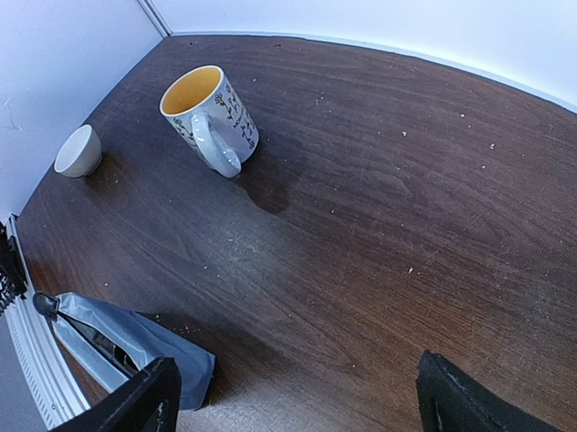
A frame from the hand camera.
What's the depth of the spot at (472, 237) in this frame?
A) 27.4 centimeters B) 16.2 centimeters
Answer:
A
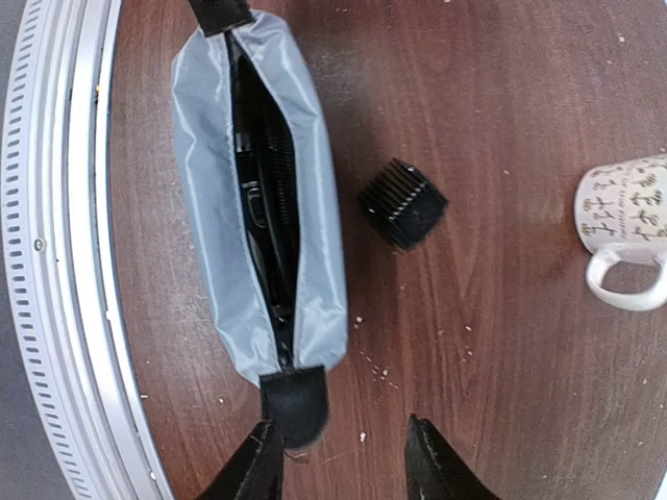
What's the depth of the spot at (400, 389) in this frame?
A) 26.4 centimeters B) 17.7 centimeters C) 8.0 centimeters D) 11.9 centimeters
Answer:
A
